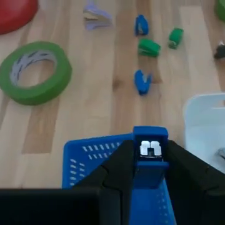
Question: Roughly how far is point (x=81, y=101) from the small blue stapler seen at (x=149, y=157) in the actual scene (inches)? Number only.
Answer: 10.0

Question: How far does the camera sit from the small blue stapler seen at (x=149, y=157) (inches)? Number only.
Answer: 3.6

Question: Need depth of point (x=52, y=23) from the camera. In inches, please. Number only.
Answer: 16.9

